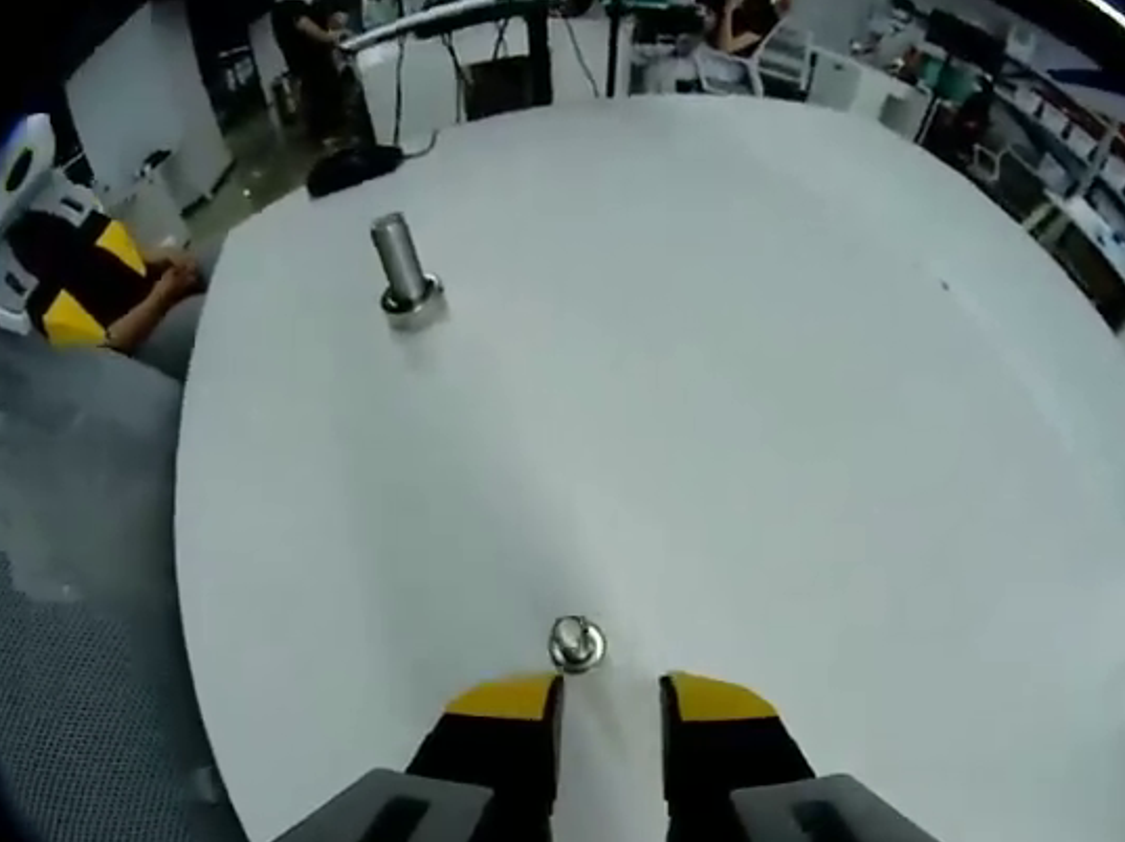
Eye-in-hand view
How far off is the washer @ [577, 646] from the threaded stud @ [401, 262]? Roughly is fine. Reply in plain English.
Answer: Taking depth into account, the threaded stud and the washer are 200 mm apart.
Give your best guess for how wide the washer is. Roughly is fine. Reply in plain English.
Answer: The washer measures 22 mm across.
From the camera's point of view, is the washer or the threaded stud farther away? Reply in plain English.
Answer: Of the threaded stud and the washer, the more remote from the camera is the threaded stud.
